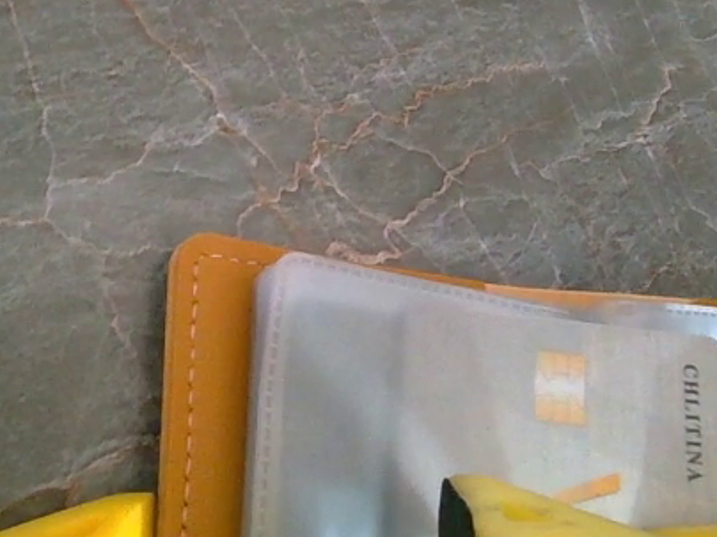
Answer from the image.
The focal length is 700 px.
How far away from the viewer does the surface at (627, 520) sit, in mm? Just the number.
112
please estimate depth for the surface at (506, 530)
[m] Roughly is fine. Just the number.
0.08
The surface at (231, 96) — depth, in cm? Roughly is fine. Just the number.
11
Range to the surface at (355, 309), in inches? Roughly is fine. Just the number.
4
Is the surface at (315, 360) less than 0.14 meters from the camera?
Yes.
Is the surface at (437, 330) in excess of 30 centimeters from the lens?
No.
